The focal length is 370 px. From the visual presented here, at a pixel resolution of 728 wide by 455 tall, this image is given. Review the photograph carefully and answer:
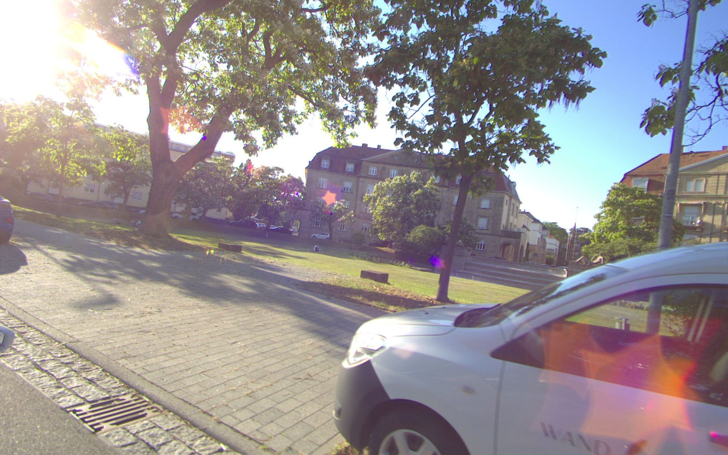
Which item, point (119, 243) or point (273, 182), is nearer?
point (119, 243)

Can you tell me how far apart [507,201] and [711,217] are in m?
30.7

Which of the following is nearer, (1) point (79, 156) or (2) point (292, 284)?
(2) point (292, 284)

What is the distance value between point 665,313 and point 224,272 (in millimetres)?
9321

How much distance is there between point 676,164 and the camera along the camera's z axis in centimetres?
510

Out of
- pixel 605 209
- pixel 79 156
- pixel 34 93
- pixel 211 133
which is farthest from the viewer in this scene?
pixel 605 209

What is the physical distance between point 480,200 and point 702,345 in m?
7.58

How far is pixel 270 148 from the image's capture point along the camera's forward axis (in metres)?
18.5

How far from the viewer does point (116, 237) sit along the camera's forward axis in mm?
13462

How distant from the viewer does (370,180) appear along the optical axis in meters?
79.7

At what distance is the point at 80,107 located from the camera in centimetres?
1820

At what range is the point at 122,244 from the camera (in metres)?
12.5

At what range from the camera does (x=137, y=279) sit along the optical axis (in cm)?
749

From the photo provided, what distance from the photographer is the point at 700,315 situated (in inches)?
102

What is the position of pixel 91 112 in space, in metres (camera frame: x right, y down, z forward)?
(-15.50, -6.79, 21.14)

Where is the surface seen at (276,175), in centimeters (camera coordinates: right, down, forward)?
(-1418, -953, 5928)

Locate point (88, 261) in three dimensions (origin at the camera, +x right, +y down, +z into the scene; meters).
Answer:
(-6.60, 0.53, 8.89)

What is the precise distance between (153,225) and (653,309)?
1583 centimetres

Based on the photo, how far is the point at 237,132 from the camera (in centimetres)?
1292

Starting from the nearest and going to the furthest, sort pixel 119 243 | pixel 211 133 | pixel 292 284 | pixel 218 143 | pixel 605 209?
pixel 292 284 → pixel 119 243 → pixel 211 133 → pixel 218 143 → pixel 605 209

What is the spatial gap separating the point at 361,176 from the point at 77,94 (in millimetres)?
65867

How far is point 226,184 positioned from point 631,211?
181ft

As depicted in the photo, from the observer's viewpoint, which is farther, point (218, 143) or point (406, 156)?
point (218, 143)
